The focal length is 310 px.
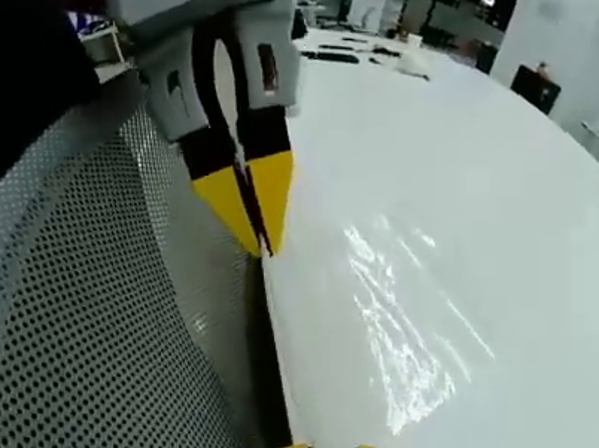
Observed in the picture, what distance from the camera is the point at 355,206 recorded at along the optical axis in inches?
12.45

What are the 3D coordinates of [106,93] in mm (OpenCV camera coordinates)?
(-135, -101, 179)

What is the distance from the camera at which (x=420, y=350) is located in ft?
0.666

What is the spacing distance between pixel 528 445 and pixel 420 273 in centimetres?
17.6

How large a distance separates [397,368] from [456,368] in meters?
0.049

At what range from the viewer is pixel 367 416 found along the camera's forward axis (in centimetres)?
16.6

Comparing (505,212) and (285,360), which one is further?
(505,212)

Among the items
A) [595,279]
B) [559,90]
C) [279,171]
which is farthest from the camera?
[559,90]

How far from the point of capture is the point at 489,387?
180 millimetres

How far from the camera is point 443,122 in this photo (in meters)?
0.550

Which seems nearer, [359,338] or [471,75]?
[359,338]

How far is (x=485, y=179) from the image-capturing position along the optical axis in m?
0.409

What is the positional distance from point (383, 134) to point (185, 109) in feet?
1.222

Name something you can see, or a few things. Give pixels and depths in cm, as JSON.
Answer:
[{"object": "bench", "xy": [507, 316], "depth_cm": 23.1}]

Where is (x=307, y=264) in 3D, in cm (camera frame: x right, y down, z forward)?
(0.7, 3.3, 25.4)

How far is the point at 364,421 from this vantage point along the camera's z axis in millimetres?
163

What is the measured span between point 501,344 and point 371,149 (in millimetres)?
293

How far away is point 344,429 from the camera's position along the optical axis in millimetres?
159
